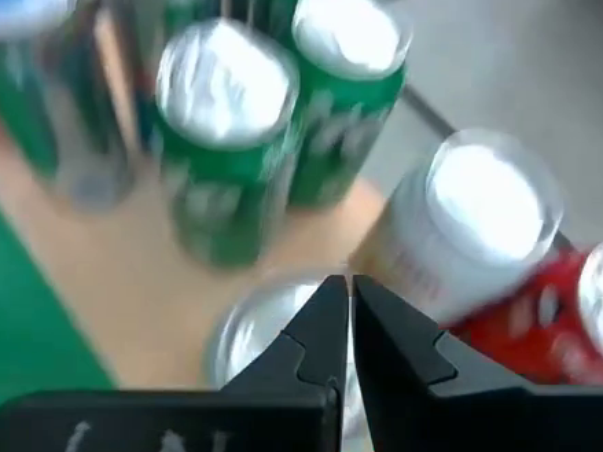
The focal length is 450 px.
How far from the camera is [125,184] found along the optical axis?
0.271 m

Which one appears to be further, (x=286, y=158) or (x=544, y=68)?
(x=544, y=68)

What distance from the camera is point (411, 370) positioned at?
2.48 inches

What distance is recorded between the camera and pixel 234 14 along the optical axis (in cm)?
22.8

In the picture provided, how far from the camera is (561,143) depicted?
174.0 cm

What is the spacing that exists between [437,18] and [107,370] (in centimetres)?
212.2

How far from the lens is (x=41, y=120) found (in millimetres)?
195

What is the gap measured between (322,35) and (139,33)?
81mm

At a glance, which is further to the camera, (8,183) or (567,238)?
(567,238)

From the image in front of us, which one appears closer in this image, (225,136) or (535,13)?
(225,136)

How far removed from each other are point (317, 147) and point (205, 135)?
0.249 feet

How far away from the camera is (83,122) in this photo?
209 mm

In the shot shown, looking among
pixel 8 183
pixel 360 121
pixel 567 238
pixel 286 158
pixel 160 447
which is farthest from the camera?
pixel 567 238

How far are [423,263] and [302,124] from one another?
0.286 feet

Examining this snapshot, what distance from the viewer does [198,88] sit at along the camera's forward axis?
0.552 ft

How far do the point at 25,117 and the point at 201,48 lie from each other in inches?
3.27

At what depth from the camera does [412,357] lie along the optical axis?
0.215 ft

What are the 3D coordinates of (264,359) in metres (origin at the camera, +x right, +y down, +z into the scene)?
(-0.005, 0.020, 0.067)

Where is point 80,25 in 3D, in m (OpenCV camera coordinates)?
(-0.087, -0.079, 0.177)

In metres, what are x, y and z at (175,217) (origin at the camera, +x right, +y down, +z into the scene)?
(-0.061, -0.004, 0.220)

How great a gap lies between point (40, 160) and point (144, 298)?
89 mm

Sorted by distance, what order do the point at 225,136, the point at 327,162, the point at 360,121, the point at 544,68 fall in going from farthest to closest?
the point at 544,68 → the point at 327,162 → the point at 360,121 → the point at 225,136

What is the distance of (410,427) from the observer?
0.063m
